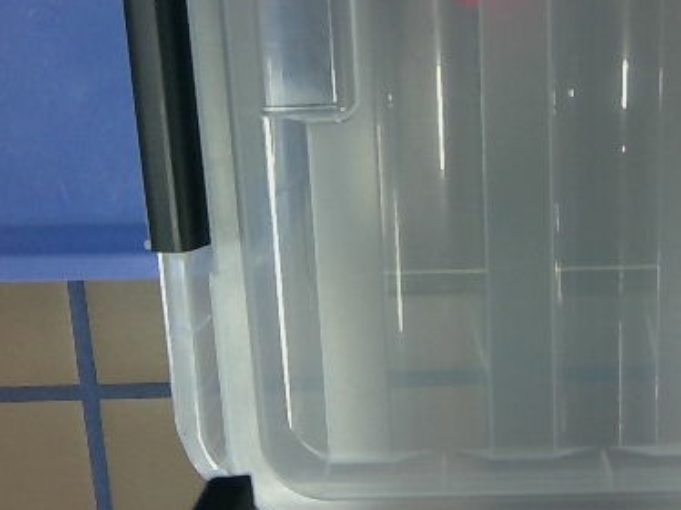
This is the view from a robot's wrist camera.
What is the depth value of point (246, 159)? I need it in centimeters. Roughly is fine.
31 centimeters
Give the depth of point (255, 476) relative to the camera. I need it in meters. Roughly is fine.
0.34 meters
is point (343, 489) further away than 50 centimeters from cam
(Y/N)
N
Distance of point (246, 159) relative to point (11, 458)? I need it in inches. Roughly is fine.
13 inches
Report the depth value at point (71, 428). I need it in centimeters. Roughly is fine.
54 centimeters
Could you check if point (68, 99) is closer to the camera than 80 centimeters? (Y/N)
Y
